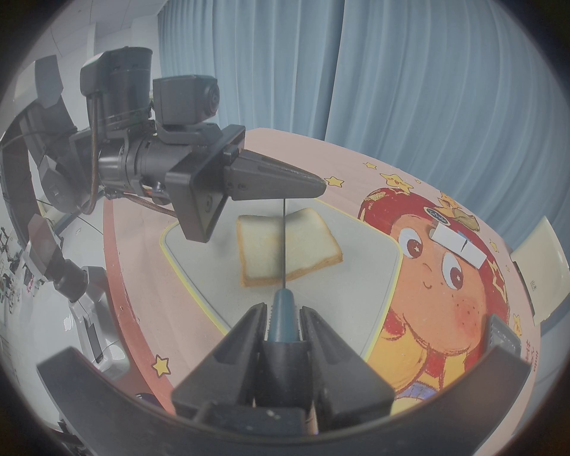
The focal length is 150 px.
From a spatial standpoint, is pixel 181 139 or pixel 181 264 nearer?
pixel 181 139

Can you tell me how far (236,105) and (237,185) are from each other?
1508mm

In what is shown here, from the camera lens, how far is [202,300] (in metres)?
0.122

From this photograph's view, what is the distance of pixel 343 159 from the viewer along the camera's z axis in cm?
35.1

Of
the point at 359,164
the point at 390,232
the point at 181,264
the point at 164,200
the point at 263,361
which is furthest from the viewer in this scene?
the point at 359,164

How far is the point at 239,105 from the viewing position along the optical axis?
108.5 cm

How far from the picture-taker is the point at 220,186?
0.332ft

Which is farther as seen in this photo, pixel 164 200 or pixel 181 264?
pixel 181 264

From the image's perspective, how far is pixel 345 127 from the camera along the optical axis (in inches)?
29.63

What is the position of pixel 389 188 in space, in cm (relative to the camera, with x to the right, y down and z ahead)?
(20.9, -7.9, 27.0)

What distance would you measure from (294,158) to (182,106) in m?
0.292

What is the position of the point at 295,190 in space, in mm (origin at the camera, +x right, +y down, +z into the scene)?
(7, -28, 114)

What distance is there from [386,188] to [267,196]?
0.272 meters

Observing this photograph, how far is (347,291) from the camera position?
5.24 inches

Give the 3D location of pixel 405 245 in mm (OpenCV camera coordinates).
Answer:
(160, 23, 174)

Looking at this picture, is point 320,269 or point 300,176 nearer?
point 300,176

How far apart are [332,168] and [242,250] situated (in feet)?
0.846

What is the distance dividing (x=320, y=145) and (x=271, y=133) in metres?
0.185

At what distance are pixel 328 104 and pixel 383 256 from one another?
0.934 meters

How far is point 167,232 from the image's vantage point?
173 mm

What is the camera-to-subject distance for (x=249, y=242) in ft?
0.500

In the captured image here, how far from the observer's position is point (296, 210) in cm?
20.5

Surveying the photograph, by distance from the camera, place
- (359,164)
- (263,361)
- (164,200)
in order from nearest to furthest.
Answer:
1. (263,361)
2. (164,200)
3. (359,164)
